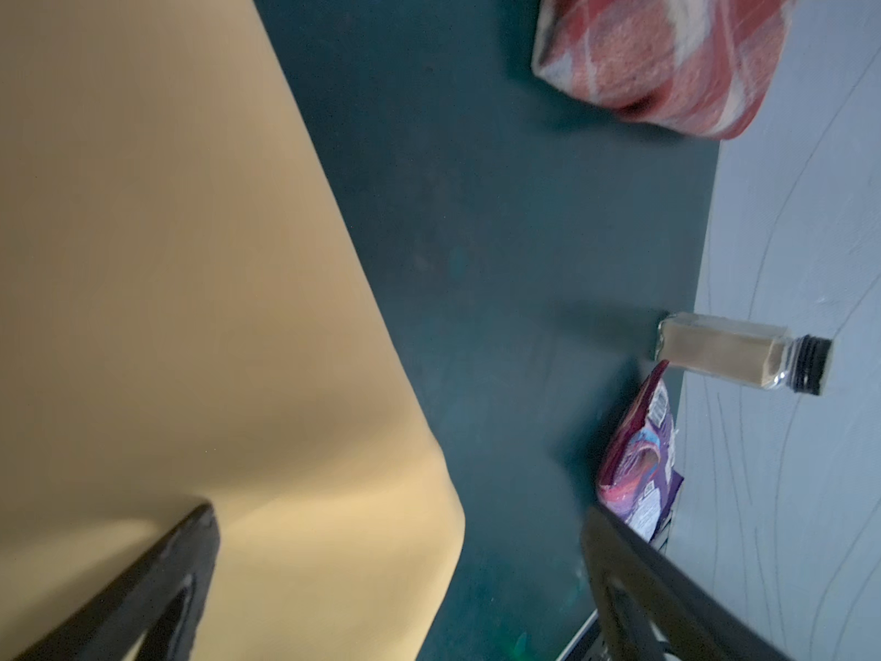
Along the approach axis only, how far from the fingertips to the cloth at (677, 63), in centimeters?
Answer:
Roughly 15 centimeters ahead of the tips.
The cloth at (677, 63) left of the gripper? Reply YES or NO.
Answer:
NO
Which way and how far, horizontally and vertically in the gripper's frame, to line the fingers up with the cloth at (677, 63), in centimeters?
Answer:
You'd move 14 centimeters to the right and 11 centimeters up.
